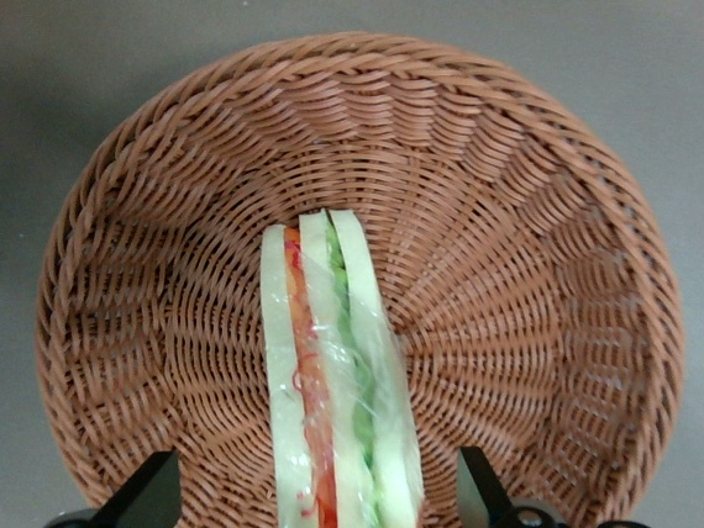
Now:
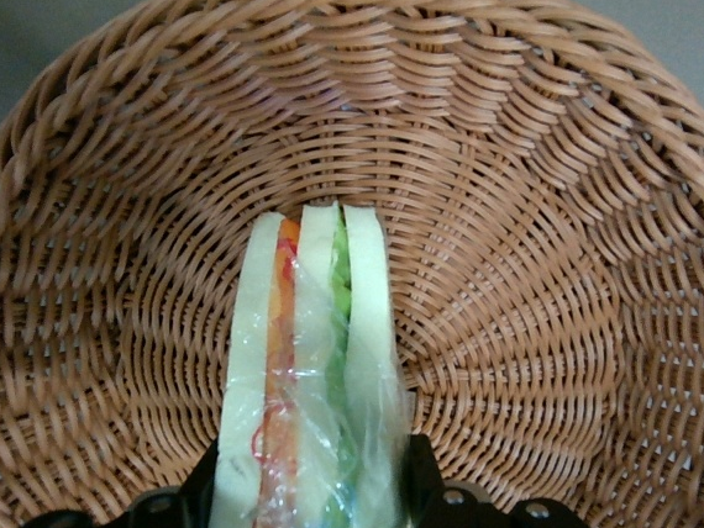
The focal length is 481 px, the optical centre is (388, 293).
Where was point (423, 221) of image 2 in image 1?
[386, 220]
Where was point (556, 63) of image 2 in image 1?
[459, 93]
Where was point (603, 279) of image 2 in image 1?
[536, 248]
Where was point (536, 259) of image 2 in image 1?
[479, 239]
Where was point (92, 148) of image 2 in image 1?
[134, 196]
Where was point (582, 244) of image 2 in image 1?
[515, 223]
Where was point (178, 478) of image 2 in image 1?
[221, 450]
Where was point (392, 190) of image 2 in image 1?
[359, 199]
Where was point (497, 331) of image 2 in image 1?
[455, 298]
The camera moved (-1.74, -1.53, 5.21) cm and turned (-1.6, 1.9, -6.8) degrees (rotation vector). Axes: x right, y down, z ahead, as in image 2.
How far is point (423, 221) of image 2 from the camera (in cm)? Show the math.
In image 1: (386, 220)
Lens distortion: small
With the camera's turn undone = (386, 220) rotated by (1.6, -1.9, 6.8) degrees = (380, 206)
Disparity in x = 380 - 423 = -43 px
Pixels from centre = 380 - 388 = -8 px
Depth = (focal length * move right - pixels from centre * move ahead) / disparity = (481 * (-1.74) - (-8) * 5.21) / (-43) = (-836.94 - (-41.68)) / (-43) = -795.26 / (-43) = 18.5 cm
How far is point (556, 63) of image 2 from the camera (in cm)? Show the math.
In image 1: (459, 93)
Lens distortion: small
With the camera's turn undone = (459, 93) rotated by (1.6, -1.9, 6.8) degrees = (468, 87)
Disparity in x = 468 - 556 = -88 px
Pixels from centre = 468 - 388 = 80 px
Depth = (focal length * move right - pixels from centre * move ahead) / disparity = (481 * (-1.74) - 80 * 5.21) / (-88) = (-836.94 - 416.8) / (-88) = -1253.74 / (-88) = 14.2 cm
